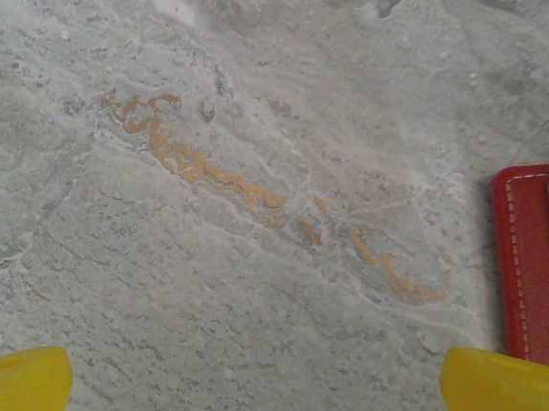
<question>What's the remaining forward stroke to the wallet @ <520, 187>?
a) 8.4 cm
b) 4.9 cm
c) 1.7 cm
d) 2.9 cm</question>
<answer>d)</answer>
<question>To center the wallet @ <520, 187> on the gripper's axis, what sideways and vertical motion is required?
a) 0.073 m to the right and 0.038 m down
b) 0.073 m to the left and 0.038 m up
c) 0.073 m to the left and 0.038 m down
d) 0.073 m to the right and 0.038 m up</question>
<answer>d)</answer>
